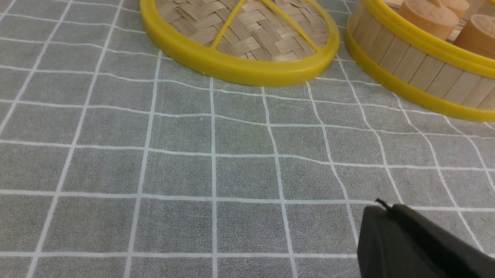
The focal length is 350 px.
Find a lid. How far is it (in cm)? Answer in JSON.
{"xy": [239, 65], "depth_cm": 30.8}
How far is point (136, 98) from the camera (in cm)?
27.6
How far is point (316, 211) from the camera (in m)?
0.24
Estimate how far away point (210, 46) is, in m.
0.31
